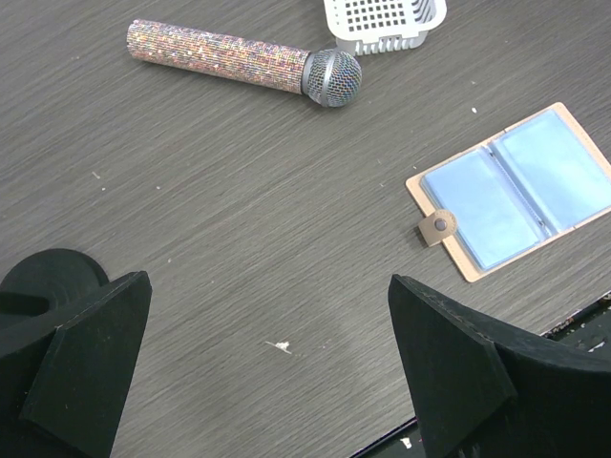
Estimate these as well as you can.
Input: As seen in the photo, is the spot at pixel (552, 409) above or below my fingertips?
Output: below
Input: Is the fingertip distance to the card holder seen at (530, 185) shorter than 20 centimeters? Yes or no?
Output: no
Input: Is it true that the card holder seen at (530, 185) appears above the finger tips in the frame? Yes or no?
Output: yes
